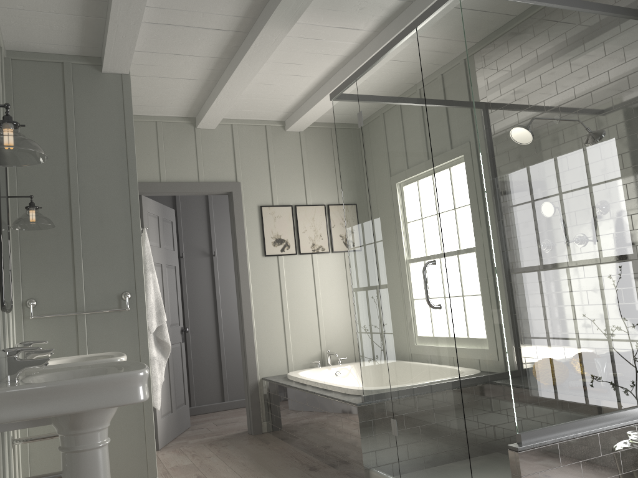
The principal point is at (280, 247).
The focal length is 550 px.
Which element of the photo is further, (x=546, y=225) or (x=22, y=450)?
(x=22, y=450)

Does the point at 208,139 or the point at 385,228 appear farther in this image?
the point at 208,139

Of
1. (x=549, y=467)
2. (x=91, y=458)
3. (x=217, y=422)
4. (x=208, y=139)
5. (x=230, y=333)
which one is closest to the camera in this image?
(x=91, y=458)

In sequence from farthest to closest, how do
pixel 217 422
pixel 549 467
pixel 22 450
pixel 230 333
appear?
pixel 230 333
pixel 217 422
pixel 22 450
pixel 549 467

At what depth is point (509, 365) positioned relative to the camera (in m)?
2.17

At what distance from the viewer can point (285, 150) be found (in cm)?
514

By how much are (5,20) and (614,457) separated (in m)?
3.66

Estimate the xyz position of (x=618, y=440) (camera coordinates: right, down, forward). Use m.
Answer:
(1.39, 0.79, 2.27)

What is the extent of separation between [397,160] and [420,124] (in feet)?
0.83

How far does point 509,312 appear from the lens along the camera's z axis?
220 cm

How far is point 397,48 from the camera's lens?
2.76 m

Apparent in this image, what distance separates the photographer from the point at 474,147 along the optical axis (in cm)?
229

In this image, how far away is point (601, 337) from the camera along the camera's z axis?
2365 mm

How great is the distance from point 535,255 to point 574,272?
0.22m

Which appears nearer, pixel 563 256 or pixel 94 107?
pixel 563 256

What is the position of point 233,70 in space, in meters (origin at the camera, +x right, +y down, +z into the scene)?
(-0.32, -1.21, 3.76)

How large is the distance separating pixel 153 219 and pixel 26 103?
65.0 inches

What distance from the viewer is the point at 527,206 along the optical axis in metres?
2.31

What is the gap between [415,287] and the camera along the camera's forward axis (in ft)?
8.91

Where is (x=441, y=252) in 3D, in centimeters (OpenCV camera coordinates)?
(74, 2, 252)

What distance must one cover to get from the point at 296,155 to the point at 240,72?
1497mm

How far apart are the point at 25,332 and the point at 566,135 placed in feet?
10.00

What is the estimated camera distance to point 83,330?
131 inches
